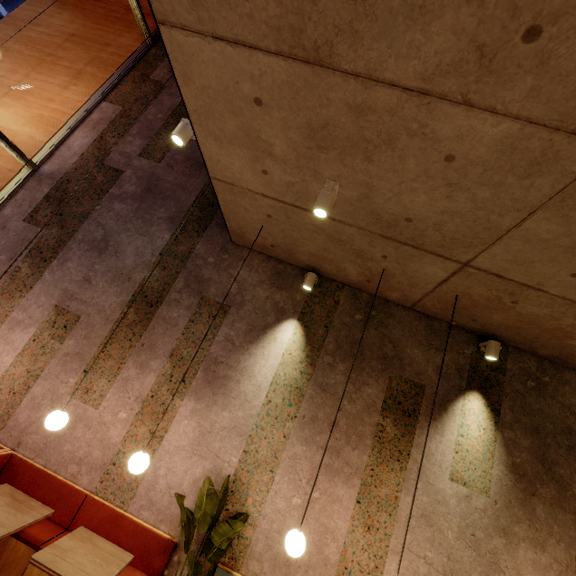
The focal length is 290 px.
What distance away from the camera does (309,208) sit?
10.5 feet

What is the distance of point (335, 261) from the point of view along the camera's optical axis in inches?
159

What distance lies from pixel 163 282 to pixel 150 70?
205 inches

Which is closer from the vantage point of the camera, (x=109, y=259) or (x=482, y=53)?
(x=482, y=53)

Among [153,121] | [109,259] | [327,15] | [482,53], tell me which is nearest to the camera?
[482,53]

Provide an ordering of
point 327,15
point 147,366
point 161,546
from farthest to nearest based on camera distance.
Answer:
1. point 147,366
2. point 161,546
3. point 327,15

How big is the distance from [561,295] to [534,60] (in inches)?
92.8

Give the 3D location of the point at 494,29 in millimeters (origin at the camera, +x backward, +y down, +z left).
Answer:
(-1407, -1255, -1005)

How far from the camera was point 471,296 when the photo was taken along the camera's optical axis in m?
3.48

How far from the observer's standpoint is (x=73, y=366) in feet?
13.5

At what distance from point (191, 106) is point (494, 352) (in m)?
4.60

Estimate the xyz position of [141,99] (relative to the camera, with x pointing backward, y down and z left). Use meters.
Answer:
(-6.10, -3.96, 3.08)

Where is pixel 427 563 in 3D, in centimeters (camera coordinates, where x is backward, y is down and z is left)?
(-330, 315, -160)

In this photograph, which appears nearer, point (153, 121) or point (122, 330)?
point (122, 330)

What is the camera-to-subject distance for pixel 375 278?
4.00m

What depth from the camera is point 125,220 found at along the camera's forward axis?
4993 millimetres

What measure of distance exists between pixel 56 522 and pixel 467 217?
5.44m

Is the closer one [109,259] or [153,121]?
[109,259]

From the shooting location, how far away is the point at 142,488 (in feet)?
11.7

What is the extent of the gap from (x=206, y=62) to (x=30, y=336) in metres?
4.48

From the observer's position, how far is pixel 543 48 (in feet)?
4.59

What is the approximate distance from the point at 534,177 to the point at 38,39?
33.8 feet

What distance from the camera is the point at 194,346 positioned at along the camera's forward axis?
4205 mm
